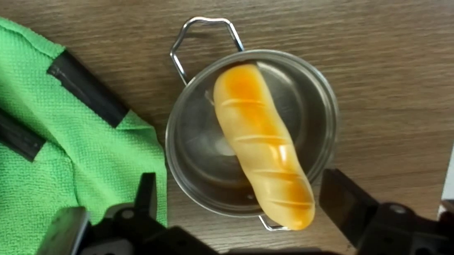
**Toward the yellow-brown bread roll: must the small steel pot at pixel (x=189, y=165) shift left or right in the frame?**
right

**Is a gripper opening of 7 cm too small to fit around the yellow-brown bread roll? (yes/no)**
no

